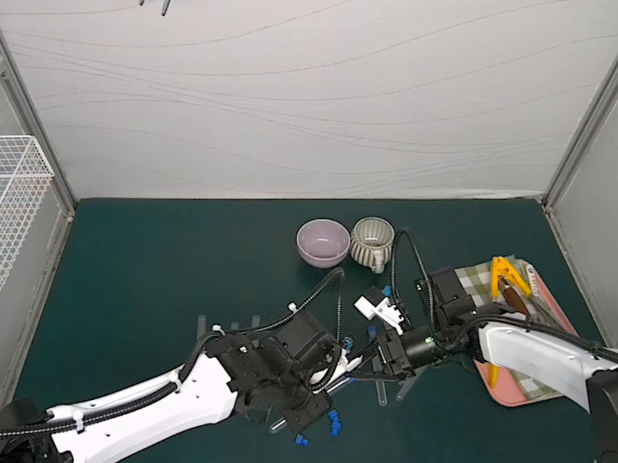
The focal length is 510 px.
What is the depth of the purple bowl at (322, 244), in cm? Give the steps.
Edge pixels: (295, 244), (349, 244)
True size ~ 11.7 cm
Size in the image = 349 - 295 = 54 px
Distance from the camera = focal length * true size / size in the image = 510 * 11.7 / 54 = 110.5 cm
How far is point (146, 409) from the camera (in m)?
0.477
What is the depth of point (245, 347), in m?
0.581
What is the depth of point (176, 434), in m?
0.522
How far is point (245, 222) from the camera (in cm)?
109.0
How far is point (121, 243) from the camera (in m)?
1.111
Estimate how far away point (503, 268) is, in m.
1.065
